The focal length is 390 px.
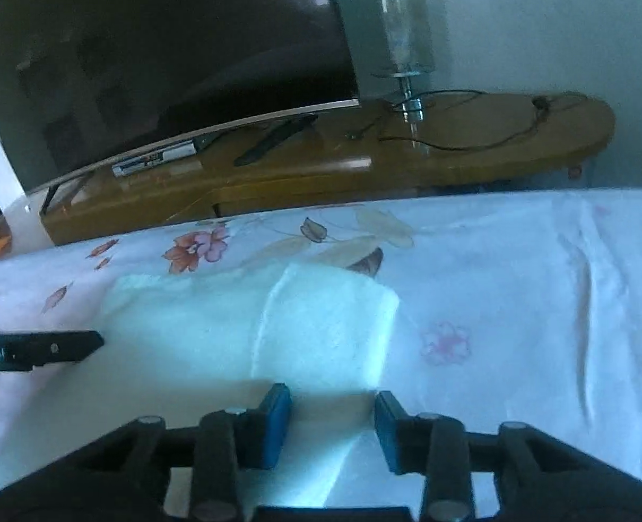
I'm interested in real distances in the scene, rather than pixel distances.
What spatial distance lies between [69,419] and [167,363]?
0.07 m

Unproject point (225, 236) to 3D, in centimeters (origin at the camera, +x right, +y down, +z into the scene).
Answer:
(-7.9, -2.1, 32.3)

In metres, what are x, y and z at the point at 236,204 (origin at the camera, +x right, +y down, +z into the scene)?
(-0.153, -0.104, 0.715)

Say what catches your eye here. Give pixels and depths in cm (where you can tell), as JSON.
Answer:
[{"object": "glass lamp", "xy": [405, 46]}, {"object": "dark TV", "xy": [158, 62], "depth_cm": 71.7}]

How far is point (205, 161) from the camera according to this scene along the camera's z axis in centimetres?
81.8

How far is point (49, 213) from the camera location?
101.7 centimetres

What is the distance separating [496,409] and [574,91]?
0.87 metres

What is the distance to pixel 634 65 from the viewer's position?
598mm

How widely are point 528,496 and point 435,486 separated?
0.02m

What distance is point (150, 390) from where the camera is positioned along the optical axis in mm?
169

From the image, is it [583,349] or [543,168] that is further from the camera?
[543,168]

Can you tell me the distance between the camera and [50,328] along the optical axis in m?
0.28

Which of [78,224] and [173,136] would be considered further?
[78,224]

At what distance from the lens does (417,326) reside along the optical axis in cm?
19.5

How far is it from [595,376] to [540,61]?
2.696 feet

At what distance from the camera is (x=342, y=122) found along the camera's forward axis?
769 mm

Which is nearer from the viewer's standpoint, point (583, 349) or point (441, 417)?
point (441, 417)

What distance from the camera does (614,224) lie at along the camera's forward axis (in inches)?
8.70
